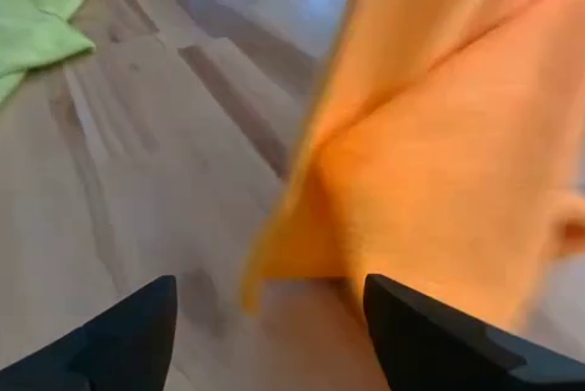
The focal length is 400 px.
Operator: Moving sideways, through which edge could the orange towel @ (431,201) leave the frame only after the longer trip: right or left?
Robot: Left
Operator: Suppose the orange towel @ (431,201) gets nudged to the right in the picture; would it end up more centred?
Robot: No
